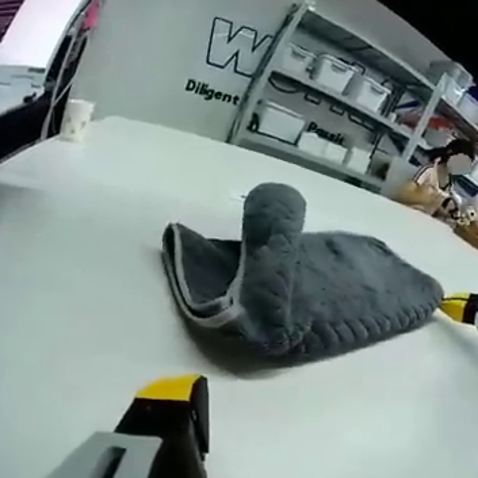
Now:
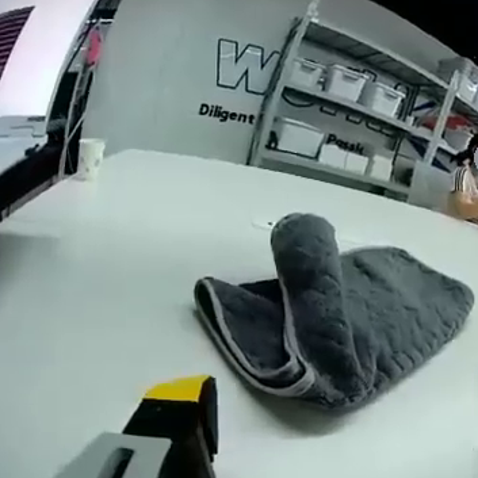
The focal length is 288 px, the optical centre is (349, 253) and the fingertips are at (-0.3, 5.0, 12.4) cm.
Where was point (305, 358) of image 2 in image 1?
[240, 301]
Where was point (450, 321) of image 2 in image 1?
[408, 309]
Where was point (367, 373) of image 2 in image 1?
[297, 329]
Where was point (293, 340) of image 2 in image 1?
[236, 285]
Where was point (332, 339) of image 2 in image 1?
[269, 289]
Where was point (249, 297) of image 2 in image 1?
[210, 247]
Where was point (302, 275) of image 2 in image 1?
[261, 233]
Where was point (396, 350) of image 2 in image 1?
[338, 319]
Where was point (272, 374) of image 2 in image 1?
[203, 306]
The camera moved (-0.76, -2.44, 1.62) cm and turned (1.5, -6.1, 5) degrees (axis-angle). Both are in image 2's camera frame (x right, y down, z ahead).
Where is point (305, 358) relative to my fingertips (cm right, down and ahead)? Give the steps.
Match in image 1: (240, 301)
Lens distortion: too large to triangulate
Depth by eye: about 19.9 cm
Right of the camera: about -3.2 cm
Down from the camera: about 7.7 cm
From the fingertips = (right, down, depth) - fingertips = (-3.2, 7.7, 19.9) - (-0.3, 5.0, 12.4) = (-2.9, 2.7, 7.5) cm
Between the fingers? no
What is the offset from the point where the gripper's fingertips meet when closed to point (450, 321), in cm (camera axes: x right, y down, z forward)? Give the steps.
Match in image 1: (408, 309)
Lens distortion: too large to triangulate
Depth by eye: about 32.1 cm
Right of the camera: about 11.9 cm
Down from the camera: about 8.1 cm
From the fingertips = (right, down, depth) - fingertips = (11.9, 8.1, 32.1) - (-0.3, 5.0, 12.4) = (12.2, 3.1, 19.7) cm
Between the fingers? no
